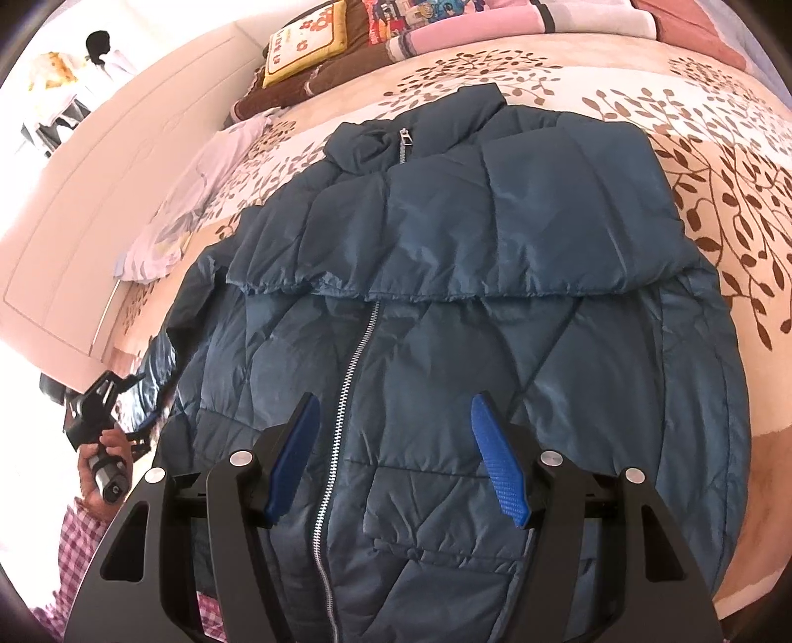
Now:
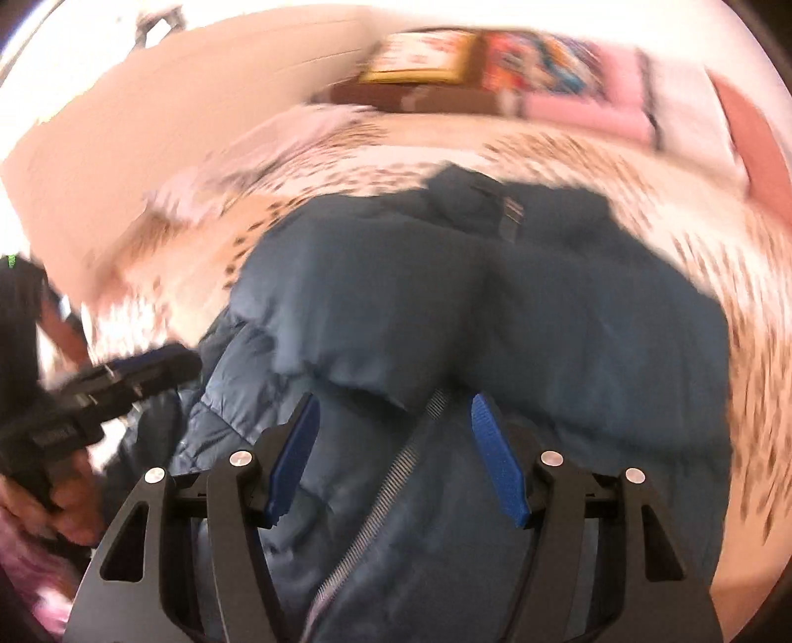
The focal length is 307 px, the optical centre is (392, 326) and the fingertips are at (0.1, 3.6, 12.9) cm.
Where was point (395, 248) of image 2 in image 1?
[296, 216]
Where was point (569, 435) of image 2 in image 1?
[497, 308]
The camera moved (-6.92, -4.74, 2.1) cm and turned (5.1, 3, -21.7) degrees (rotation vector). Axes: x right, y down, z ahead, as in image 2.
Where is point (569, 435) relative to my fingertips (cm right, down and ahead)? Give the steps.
Match in image 1: (497, 308)
Lens distortion: too large to triangulate
Estimated depth ≈ 18.4 cm
Right of the camera ≈ 12.7 cm
Down from the camera ≈ 7.8 cm
From the fingertips = (right, down, depth) - fingertips = (12.7, 7.8, 18.4) - (0.1, 3.6, 12.9) = (12.6, 4.2, 5.5) cm
Between the fingers? no
